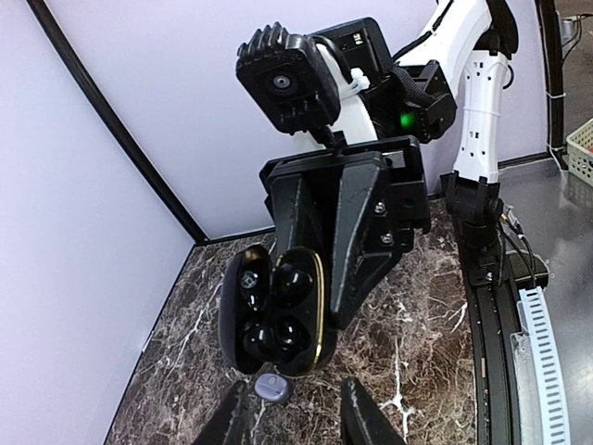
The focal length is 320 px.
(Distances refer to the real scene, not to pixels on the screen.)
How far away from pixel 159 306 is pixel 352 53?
31.52 inches

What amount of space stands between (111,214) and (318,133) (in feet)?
2.390

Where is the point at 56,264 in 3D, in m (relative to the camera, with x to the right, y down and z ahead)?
(-0.509, 0.089, 0.562)

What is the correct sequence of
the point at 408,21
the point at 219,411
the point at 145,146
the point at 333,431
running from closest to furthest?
the point at 219,411, the point at 333,431, the point at 408,21, the point at 145,146

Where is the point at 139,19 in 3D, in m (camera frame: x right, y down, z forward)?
(-0.335, -0.457, 0.557)

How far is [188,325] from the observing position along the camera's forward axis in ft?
2.256

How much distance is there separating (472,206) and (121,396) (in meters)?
0.827

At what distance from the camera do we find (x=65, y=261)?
58.3cm

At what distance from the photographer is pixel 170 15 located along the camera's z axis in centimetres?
54.2

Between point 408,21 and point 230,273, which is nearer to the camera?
point 230,273

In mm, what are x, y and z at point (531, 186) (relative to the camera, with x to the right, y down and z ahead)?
(503, -76, 523)

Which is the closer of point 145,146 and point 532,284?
point 532,284

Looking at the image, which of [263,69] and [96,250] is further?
[96,250]

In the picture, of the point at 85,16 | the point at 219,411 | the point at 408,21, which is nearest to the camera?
the point at 219,411

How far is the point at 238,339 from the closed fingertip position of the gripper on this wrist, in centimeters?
3.1

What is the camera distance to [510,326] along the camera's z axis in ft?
1.221

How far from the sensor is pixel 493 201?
1.312 feet

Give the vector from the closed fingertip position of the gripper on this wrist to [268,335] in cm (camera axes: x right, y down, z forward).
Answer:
(-1.0, -1.3, 2.0)

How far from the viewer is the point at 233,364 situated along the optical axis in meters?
0.112

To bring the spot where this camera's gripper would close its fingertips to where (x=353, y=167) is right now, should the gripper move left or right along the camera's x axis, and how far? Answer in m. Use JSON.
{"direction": "right", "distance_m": 0.030}

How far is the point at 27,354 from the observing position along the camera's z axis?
448 mm

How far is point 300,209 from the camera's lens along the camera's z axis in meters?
0.162

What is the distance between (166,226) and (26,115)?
507 mm

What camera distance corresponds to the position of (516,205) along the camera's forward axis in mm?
513

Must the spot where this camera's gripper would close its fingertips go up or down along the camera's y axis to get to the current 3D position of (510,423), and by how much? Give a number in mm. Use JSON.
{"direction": "down", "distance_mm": 200}

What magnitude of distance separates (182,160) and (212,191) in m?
0.122

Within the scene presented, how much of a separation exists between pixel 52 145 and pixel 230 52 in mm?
467
